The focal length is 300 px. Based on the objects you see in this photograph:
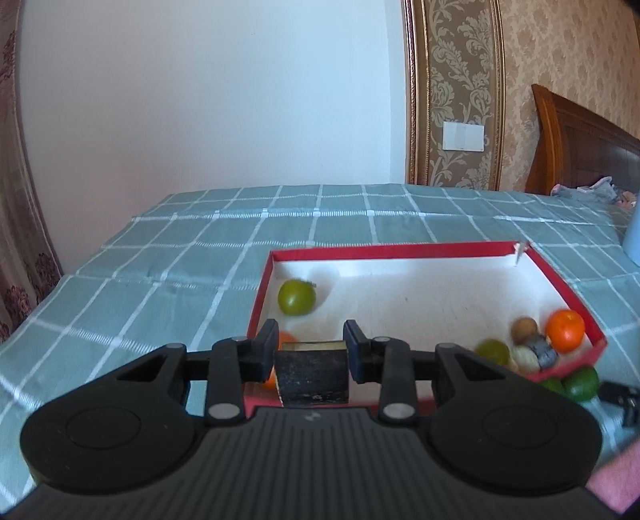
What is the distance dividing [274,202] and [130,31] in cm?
68.9

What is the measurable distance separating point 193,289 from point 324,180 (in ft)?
2.077

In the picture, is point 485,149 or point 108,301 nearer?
point 108,301

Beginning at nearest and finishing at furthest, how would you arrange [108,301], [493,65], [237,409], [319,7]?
[237,409] → [108,301] → [319,7] → [493,65]

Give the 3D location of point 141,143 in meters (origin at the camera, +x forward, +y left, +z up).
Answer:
(0.708, 0.486, 0.311)

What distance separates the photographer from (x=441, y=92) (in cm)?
72.2

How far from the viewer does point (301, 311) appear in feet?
0.868

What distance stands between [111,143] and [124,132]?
2.20 inches

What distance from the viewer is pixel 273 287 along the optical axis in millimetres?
309

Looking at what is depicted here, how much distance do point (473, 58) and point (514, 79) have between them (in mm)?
268

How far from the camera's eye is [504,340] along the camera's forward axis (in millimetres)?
224

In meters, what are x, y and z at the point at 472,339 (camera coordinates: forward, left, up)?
(0.232, -0.144, -0.077)

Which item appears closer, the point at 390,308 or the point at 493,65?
the point at 390,308

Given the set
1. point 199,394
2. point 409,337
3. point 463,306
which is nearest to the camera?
point 199,394

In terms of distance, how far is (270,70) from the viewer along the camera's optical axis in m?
0.698

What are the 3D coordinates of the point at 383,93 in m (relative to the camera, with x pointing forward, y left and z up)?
(0.780, -0.210, 0.475)

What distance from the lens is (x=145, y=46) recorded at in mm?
581

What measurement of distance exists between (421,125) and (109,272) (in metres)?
0.816

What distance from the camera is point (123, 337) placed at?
0.819 feet

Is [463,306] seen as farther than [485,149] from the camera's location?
No

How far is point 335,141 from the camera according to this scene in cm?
82.5

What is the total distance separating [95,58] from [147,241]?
2.158ft

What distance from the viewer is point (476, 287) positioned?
11.60 inches
